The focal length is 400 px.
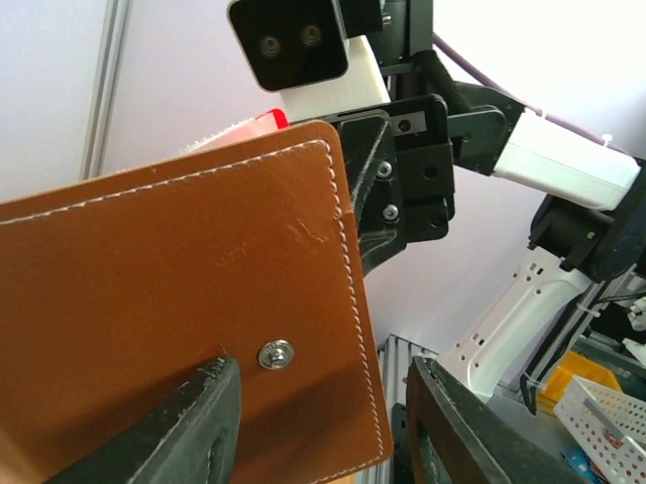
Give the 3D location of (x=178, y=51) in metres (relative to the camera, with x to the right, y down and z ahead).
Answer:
(-0.268, -0.355, 0.743)

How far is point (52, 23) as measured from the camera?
63.3cm

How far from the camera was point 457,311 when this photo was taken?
795 mm

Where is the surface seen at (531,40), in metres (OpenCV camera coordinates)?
(0.338, -0.317, 0.625)

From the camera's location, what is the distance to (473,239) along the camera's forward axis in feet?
2.444

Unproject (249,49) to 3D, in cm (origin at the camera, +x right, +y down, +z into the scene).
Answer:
(-2.9, -7.7, 16.0)

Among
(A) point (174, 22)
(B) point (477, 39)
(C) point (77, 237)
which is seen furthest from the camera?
(A) point (174, 22)

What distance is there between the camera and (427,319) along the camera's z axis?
81.2 centimetres

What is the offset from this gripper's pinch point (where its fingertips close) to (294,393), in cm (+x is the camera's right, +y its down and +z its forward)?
(-0.7, 0.6, 0.6)

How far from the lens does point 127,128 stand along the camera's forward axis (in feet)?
2.640

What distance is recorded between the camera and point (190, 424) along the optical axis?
0.221ft

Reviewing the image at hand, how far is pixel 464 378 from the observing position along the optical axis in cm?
46.3

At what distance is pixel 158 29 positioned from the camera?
737mm

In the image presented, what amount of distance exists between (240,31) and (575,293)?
1.416 feet

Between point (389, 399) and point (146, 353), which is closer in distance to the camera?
point (146, 353)

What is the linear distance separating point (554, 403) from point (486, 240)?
35.9cm

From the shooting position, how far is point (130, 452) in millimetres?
56

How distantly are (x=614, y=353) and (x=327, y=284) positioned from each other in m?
1.340

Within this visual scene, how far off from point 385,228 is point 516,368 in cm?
74.4

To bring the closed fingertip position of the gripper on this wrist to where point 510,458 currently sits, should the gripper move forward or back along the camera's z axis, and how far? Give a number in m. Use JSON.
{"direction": "back", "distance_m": 0.040}

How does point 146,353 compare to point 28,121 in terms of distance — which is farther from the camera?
point 28,121

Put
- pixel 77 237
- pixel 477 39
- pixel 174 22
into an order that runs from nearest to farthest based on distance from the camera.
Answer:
pixel 77 237
pixel 477 39
pixel 174 22

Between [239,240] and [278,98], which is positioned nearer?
[239,240]

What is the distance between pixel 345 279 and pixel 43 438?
0.077 m

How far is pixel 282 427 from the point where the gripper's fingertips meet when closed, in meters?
0.020

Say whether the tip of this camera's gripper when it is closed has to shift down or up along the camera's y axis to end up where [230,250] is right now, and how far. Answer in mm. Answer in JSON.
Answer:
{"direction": "up", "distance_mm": 31}

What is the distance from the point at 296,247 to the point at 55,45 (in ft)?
2.575
